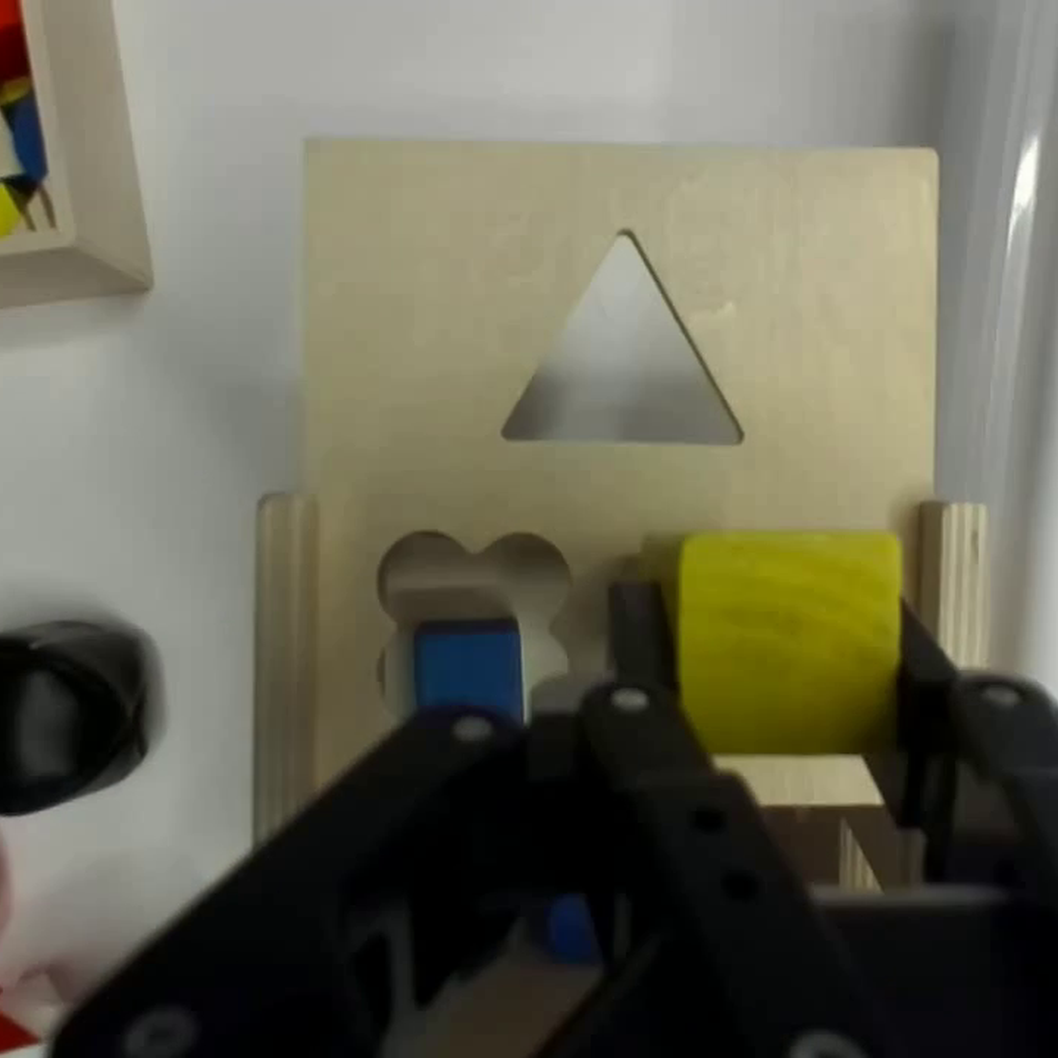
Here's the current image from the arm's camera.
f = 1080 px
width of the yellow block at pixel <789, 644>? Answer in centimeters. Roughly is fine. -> It measures about 3 cm.
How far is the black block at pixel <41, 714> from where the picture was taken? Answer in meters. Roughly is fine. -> Its depth is about 0.30 m.
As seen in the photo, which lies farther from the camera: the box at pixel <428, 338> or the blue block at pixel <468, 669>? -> That would be the blue block.
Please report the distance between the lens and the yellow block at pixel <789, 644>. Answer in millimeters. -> About 148 mm from the camera.
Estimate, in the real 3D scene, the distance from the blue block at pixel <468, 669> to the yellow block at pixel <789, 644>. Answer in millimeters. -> About 166 mm apart.
